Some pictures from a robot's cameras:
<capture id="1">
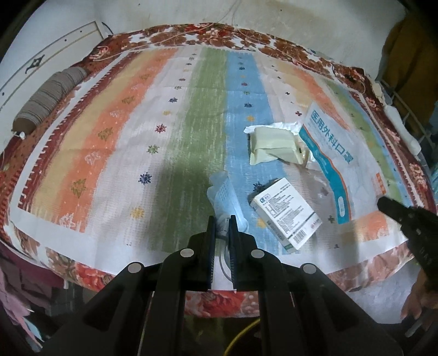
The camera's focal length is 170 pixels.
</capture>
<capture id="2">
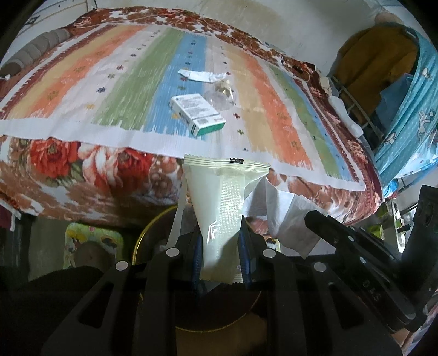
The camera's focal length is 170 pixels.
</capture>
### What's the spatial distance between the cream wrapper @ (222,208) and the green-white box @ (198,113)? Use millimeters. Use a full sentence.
The estimated distance from the green-white box @ (198,113) to the cream wrapper @ (222,208) is 245 mm.

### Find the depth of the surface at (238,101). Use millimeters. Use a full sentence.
The camera's distance to the surface at (238,101) comes out to 437 mm.

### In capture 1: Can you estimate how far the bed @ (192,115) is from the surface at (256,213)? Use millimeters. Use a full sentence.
As the crow flies, the surface at (256,213) to the bed @ (192,115) is 247 mm.

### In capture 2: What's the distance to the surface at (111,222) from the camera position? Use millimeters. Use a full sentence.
The depth of the surface at (111,222) is 406 mm.

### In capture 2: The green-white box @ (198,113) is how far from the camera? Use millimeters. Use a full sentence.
The range from the camera to the green-white box @ (198,113) is 295 mm.

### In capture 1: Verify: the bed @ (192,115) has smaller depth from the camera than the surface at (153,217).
no

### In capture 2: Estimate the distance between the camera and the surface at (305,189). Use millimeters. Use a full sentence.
The camera's distance to the surface at (305,189) comes out to 377 mm.

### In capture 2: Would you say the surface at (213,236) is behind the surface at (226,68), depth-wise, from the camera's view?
no

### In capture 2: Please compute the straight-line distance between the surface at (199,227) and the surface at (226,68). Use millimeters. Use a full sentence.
The 3D distance between the surface at (199,227) and the surface at (226,68) comes to 613 mm.

